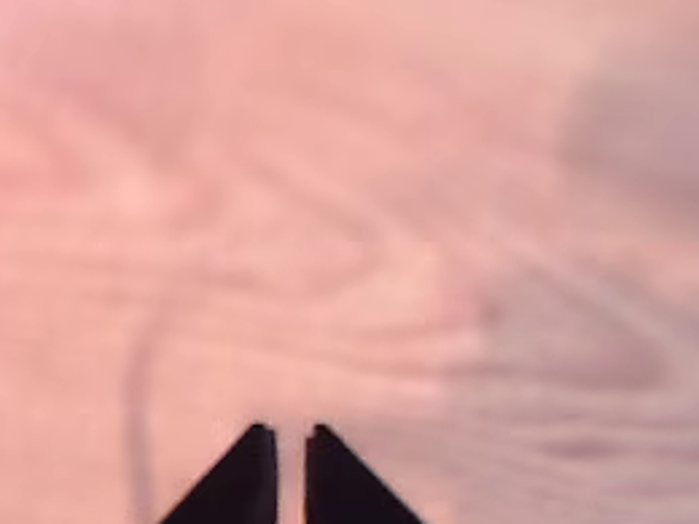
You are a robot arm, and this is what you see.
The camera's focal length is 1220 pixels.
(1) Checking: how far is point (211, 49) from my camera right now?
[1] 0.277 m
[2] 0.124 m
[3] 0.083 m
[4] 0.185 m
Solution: [1]
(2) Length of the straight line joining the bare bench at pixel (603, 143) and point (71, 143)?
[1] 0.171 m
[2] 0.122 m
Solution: [2]
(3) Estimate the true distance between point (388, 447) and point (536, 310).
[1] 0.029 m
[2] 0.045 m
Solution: [2]
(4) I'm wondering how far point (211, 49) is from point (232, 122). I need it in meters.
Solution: 0.018 m
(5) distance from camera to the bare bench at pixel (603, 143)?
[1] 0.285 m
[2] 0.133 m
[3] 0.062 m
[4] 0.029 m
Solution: [1]
